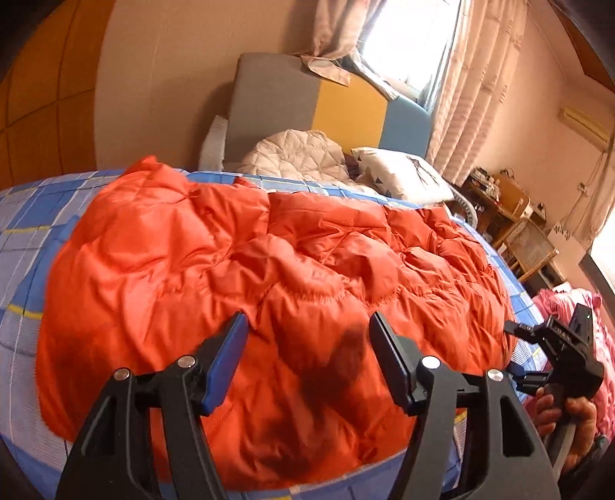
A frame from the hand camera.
Q: If I'm looking through this camera, how far away is the beige quilted blanket at 296,154?
A: 80.0cm.
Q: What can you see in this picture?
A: A puffy red-orange quilted item lies on a bed with a blue checked cover, with dark gripper fingers in front of it, a hand holding another black gripper device at the right, and a curtained window behind.
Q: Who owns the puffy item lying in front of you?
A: Can't tell from the photo.
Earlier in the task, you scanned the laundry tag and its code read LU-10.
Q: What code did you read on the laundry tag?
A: LU-10
Q: Would the point at 440,96 be farther from the viewpoint than the orange quilted jacket at 250,277? True or false?
A: True.
Q: The point at 269,71 and the point at 150,310: which is further from the camera?
A: The point at 269,71.
